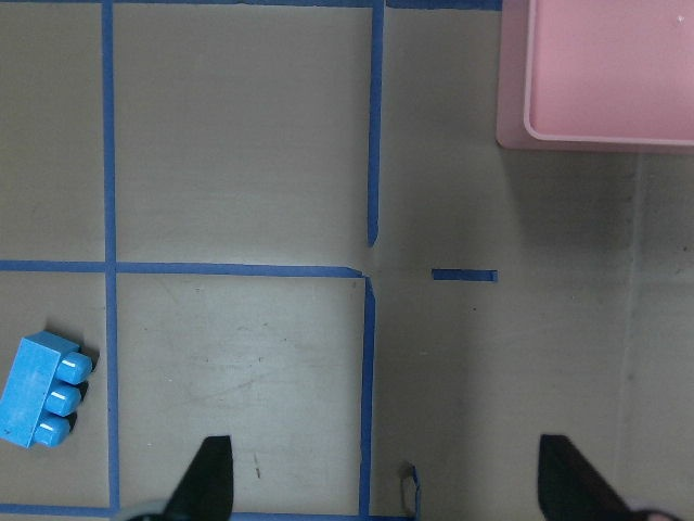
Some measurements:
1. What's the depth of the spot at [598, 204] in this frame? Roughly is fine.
around 0.46 m
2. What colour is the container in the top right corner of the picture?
Pink
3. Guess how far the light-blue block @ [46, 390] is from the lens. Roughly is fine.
around 0.44 m
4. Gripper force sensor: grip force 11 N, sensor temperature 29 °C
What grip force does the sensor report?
The sensor reports a grip force of 11 N.
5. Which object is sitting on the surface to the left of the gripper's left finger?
A toy block with round studs
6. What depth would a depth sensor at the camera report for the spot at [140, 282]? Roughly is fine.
around 0.47 m
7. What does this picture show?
A robot gripper's view from above of a greyish-brown surface marked with strips of blue tape, with a blue toy block on the left and part of a pink container at the top right.
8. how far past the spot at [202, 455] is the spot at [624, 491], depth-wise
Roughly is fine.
around 0.35 m
